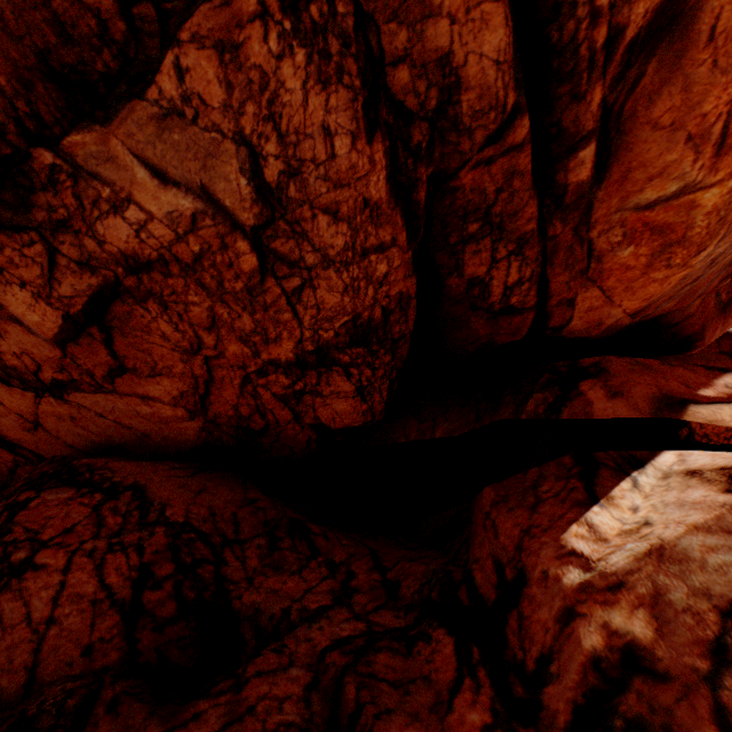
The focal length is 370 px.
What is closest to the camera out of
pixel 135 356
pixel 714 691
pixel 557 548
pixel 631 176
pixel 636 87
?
pixel 714 691

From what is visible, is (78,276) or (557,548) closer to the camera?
(557,548)

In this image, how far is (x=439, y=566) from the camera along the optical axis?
527 cm

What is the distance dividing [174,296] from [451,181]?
5.01m

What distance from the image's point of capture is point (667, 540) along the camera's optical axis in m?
3.41

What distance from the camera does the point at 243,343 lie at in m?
6.86

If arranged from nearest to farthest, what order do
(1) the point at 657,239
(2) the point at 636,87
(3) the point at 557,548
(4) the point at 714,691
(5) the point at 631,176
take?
(4) the point at 714,691, (3) the point at 557,548, (2) the point at 636,87, (5) the point at 631,176, (1) the point at 657,239

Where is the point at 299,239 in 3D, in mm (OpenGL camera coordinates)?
(-1097, 2072, -6000)

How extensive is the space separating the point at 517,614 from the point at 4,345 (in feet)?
32.7

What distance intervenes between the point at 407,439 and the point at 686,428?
31146mm

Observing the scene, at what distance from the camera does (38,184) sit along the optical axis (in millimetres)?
5699

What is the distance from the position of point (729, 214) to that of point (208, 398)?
953cm

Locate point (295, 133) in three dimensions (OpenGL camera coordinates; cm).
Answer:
(-104, 344, -541)

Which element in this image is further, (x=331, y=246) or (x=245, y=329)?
(x=245, y=329)

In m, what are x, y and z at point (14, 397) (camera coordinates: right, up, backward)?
(-8.03, -0.72, -8.36)

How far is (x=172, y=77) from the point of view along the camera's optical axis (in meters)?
5.35

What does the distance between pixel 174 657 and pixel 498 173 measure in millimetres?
8173

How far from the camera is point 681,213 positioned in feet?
18.9

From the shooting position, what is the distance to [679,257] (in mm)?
6074

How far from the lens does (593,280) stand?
6.64 meters

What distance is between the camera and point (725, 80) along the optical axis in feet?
15.6

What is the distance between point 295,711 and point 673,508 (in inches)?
178

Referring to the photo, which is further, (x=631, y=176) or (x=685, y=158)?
(x=631, y=176)
